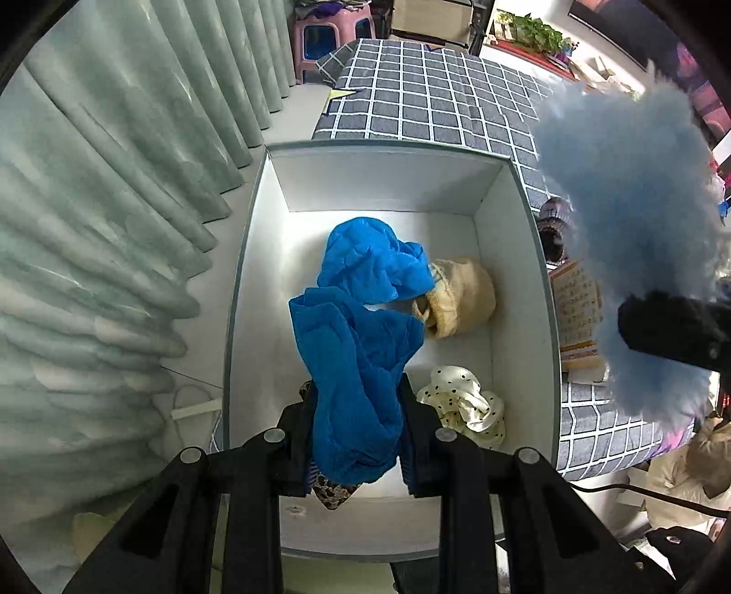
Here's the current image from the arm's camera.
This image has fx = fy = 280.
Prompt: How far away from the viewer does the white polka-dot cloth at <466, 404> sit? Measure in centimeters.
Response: 17.5 cm

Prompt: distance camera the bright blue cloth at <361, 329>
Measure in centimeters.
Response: 10.8 cm

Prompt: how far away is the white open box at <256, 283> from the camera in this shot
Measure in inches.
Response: 7.6 in

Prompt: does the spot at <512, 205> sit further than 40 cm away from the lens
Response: no

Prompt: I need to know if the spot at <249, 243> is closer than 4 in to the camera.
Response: no

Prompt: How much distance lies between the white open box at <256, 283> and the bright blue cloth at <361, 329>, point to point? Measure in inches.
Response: 4.6 in

